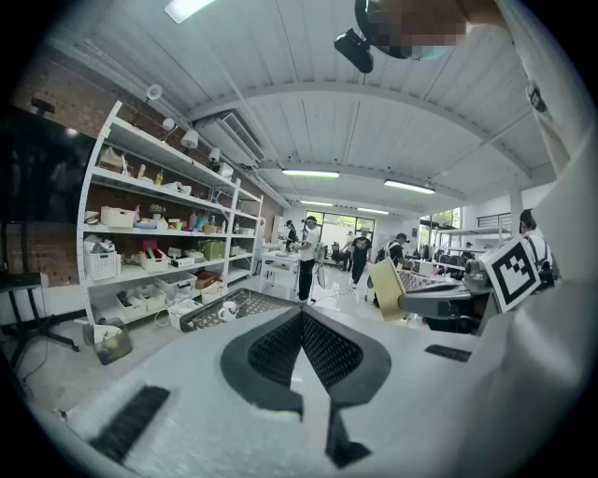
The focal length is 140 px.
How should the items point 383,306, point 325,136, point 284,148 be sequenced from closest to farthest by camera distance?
point 383,306 < point 325,136 < point 284,148

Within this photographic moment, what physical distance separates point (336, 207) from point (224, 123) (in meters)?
4.50

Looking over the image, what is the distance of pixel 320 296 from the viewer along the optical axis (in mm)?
2830

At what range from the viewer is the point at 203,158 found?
202.9 cm

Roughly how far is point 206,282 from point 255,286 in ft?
3.64

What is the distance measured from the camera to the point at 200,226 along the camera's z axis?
1.71 m

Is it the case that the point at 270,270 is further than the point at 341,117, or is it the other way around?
the point at 270,270

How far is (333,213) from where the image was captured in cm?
527.7

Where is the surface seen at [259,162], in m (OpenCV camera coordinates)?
(-1.006, -1.915, 3.296)

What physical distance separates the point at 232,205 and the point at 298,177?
2469mm

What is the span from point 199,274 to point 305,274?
1.85m

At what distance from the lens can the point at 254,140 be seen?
236.4 centimetres

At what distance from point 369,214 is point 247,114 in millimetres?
5030

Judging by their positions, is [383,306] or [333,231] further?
[333,231]

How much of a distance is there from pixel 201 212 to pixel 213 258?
3.088 feet

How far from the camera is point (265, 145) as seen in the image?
8.343 feet

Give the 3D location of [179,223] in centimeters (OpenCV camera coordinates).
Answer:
(-140.9, -16.7, 138.4)

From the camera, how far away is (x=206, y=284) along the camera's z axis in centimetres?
188.6

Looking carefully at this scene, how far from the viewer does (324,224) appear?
17.525ft

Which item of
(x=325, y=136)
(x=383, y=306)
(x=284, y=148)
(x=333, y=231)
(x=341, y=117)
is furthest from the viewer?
(x=333, y=231)

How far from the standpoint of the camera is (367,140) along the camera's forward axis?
1965 mm

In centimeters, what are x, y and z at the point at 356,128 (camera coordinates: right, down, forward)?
(88.5, -168.1, 175.9)

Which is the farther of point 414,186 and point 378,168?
point 378,168
